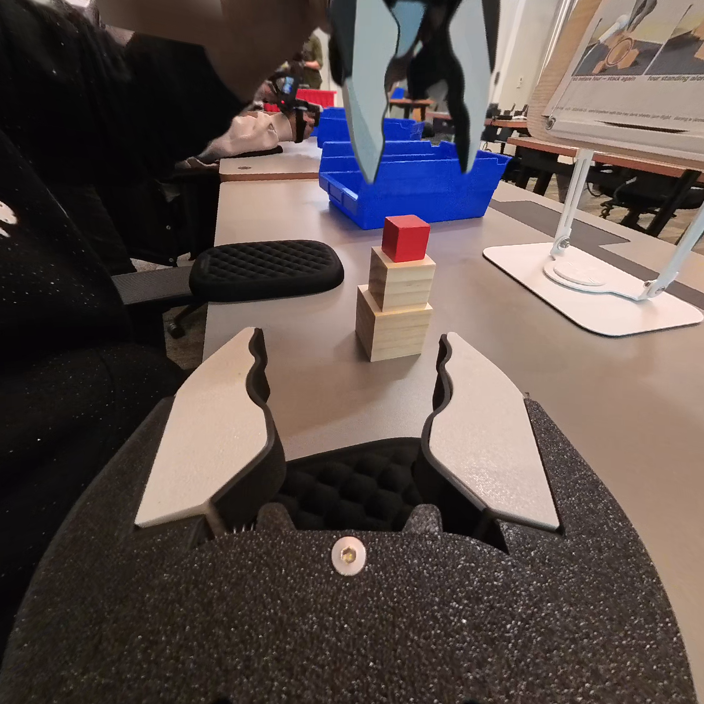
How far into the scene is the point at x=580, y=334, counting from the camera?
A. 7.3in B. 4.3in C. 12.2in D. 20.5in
C. 12.2in
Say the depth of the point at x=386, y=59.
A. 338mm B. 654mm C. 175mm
C. 175mm
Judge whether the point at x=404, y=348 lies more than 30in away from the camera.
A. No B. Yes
A. No
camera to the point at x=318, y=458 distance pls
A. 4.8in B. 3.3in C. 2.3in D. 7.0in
D. 7.0in
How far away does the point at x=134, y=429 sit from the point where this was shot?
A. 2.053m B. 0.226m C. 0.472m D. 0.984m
B. 0.226m
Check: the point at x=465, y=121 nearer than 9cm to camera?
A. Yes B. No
B. No
